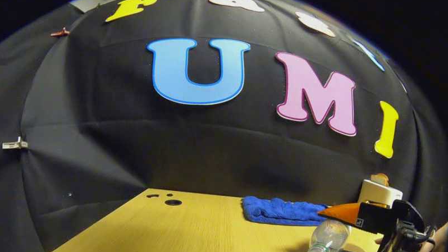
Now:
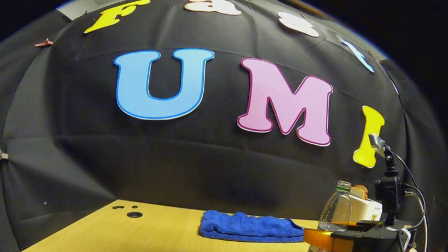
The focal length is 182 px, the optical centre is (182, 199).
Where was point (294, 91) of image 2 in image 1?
[324, 84]
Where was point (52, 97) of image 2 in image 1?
[76, 83]
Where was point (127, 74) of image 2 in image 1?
[163, 60]
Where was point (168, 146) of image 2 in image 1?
[209, 132]
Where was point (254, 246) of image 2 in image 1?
[299, 230]
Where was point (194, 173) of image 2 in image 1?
[234, 160]
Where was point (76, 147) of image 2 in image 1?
[105, 134]
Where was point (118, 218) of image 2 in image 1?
[157, 206]
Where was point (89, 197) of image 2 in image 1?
[119, 187]
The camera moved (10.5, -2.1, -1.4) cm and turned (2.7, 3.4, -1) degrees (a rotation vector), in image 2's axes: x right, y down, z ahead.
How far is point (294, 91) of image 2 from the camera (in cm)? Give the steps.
In image 1: (324, 84)
Lens distortion: too large to triangulate
Depth ≈ 41.0 cm
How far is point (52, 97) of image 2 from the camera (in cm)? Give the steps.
In image 1: (76, 83)
Lens distortion: too large to triangulate
Depth ≈ 48.7 cm
